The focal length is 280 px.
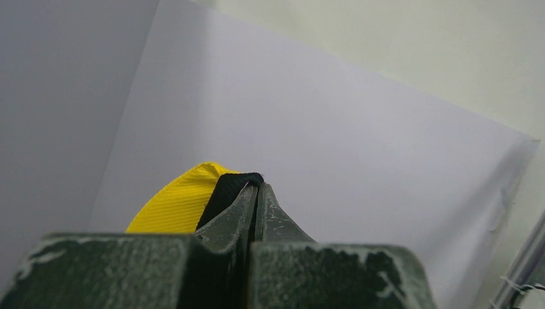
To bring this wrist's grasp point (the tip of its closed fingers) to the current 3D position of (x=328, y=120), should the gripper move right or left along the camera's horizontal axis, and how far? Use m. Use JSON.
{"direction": "right", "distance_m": 0.140}

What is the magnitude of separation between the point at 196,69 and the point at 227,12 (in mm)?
157

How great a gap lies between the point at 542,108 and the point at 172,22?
87.4 centimetres

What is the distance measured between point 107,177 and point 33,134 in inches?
9.96

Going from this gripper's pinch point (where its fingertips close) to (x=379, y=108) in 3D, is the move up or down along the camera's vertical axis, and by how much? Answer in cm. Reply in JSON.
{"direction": "up", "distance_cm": 12.7}

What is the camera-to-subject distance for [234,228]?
3.33 inches

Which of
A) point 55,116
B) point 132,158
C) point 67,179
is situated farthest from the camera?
point 132,158

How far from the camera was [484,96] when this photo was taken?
60.5 cm

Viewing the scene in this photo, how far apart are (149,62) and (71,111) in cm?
21.9

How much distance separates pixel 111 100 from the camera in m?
0.71

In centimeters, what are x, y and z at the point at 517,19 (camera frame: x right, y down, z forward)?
(52.5, -29.2, 58.8)

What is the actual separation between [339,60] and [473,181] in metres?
0.41

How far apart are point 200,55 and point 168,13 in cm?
13.8

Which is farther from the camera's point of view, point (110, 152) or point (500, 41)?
point (110, 152)

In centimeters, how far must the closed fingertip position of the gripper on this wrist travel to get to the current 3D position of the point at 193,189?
4.3

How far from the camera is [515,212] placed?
0.61 m

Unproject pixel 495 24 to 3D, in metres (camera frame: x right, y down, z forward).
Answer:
(0.484, -0.285, 0.594)

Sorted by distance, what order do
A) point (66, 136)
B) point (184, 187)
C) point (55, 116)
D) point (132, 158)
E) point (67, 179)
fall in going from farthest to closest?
point (132, 158)
point (67, 179)
point (66, 136)
point (55, 116)
point (184, 187)

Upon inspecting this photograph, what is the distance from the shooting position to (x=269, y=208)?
0.10 m

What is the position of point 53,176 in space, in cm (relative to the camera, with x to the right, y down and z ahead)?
(-51.6, 4.6, 64.6)

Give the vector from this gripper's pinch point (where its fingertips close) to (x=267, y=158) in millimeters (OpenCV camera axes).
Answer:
(-4, -12, 538)

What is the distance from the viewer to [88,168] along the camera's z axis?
736 mm

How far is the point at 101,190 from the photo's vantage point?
2.625 feet

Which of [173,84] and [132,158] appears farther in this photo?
[132,158]

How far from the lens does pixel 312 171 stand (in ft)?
2.20

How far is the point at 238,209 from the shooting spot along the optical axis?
102 mm
